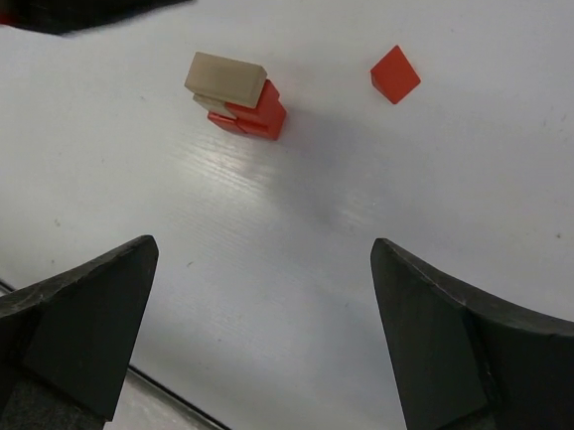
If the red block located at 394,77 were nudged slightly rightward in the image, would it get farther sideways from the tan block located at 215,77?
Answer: yes
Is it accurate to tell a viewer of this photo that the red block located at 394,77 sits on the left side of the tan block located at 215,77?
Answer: no
